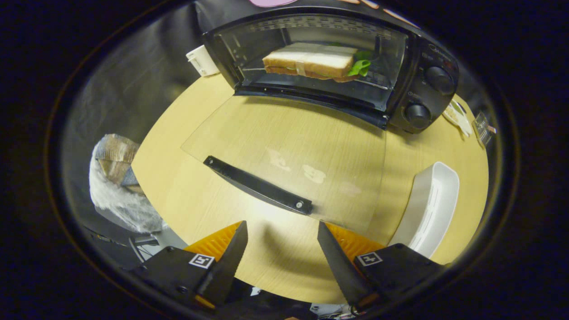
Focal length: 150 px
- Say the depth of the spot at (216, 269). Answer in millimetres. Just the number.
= 54
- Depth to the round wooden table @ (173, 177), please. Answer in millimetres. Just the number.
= 235
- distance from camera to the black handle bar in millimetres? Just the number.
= 163
